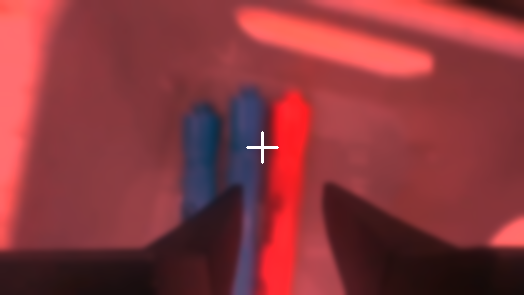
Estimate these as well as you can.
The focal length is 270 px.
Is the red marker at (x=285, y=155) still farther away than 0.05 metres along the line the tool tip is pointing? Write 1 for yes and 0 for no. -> 0
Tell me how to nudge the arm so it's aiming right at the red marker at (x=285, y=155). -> right: 0.001 metres, up: 0.010 metres
